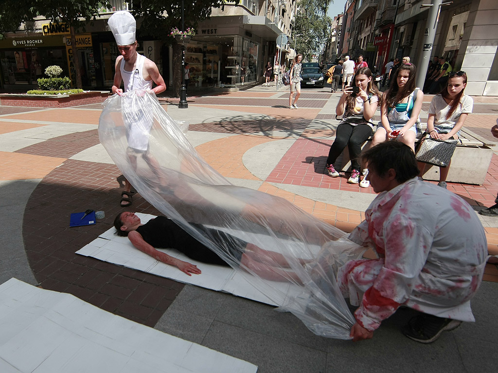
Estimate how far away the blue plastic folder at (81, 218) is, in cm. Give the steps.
Opposite edges: (69, 220), (95, 217)
Actual span ≈ 28.9 cm
Apparent span = √((95 − 69)² + (220 − 217)²) = 26 px
Focal length ≈ 310 px
Distance = focal length × actual span / apparent span = 310 × 28.9 / 26 = 344.6 cm
